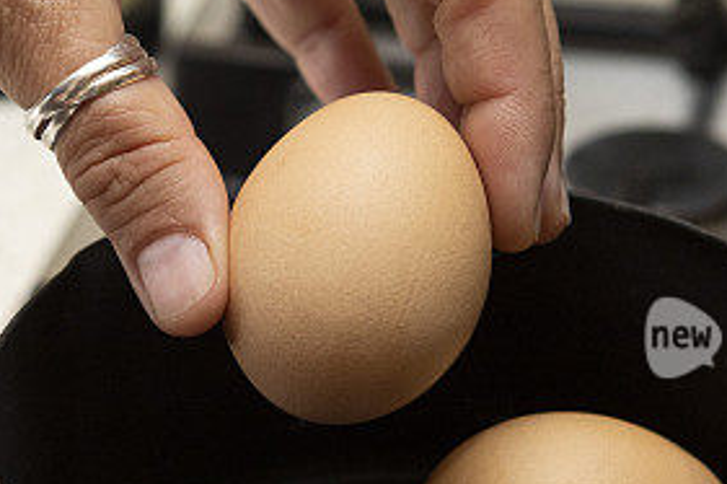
> Give me the depth of the silver ring seen at [89, 89]. (in centimetres)
about 56.2 cm
> How long is the silver ring seen at [89, 89], measured along its longest visible side in centimetres?
about 2.6 cm
